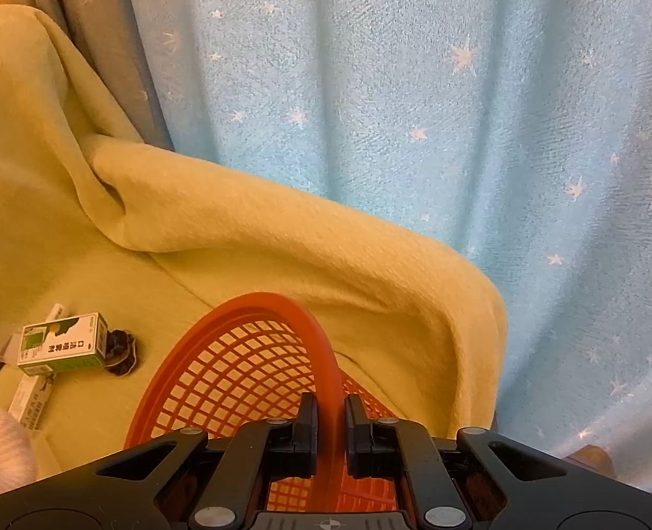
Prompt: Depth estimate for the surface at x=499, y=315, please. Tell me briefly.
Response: Looks like 33.0 cm.

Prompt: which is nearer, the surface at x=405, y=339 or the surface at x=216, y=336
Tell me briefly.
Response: The surface at x=216, y=336 is nearer the lens.

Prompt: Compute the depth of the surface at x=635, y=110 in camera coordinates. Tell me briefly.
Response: That's 25.6 cm.

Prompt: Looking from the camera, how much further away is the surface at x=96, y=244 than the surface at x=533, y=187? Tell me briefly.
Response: Roughly 14.8 cm.

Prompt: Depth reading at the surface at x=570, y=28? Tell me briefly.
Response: About 26.0 cm from the camera.

